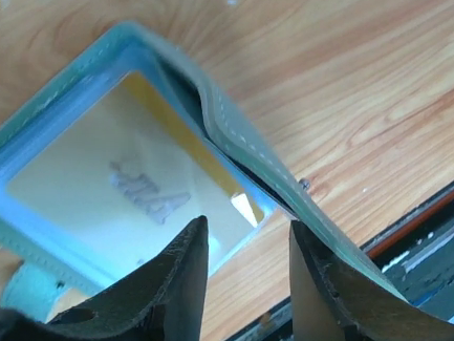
Please report the distance between the fingertips and the yellow-gold credit card at 114,182. I need it in inches. Roughly is fine. Digits only.
=> 2
